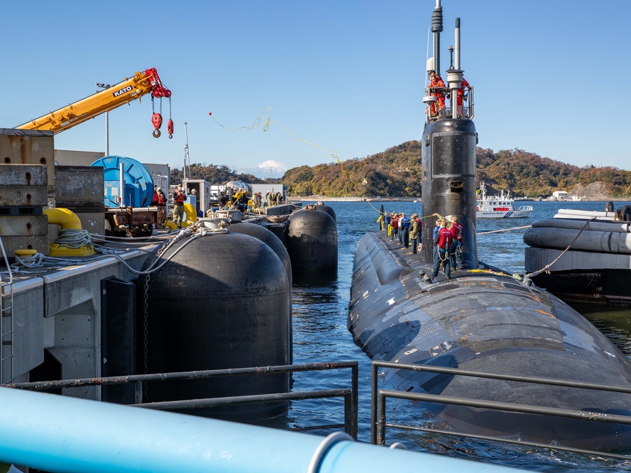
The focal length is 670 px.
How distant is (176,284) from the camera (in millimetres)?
9586

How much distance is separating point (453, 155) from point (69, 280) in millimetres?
10608

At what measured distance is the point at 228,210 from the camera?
1533 centimetres

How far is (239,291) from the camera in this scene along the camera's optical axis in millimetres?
9578

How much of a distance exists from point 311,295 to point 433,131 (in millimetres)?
13839

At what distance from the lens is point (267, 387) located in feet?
32.4

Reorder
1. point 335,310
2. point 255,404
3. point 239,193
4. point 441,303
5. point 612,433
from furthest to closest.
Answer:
point 239,193 → point 335,310 → point 441,303 → point 255,404 → point 612,433

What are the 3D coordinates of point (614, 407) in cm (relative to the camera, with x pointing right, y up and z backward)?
(384, -220, -862)

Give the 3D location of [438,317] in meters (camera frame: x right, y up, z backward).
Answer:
(2.41, -1.59, -13.14)

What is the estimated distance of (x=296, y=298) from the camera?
2893 cm

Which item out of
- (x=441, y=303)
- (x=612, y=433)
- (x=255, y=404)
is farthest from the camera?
(x=441, y=303)

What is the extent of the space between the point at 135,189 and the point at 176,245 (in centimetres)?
1477

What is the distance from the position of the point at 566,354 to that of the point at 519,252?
162 ft

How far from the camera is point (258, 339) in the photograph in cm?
973

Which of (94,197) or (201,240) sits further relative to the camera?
(94,197)

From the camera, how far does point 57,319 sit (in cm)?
991

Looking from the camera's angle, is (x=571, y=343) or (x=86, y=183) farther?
(x=86, y=183)

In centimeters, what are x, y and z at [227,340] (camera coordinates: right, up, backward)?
(-126, -149, -952)

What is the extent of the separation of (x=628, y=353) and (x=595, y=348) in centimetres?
942

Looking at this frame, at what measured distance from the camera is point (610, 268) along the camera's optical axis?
26830mm

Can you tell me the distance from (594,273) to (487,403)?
24183 millimetres

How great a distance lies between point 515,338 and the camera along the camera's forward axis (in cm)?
1092
